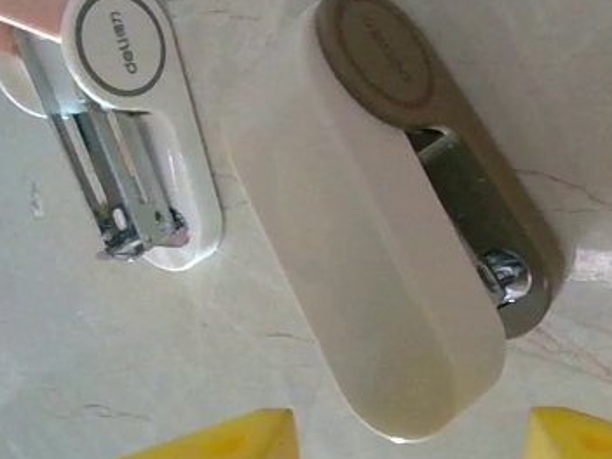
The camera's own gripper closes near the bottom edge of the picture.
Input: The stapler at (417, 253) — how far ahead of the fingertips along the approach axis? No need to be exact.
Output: 1cm
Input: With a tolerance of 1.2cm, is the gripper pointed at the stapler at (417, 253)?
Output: no
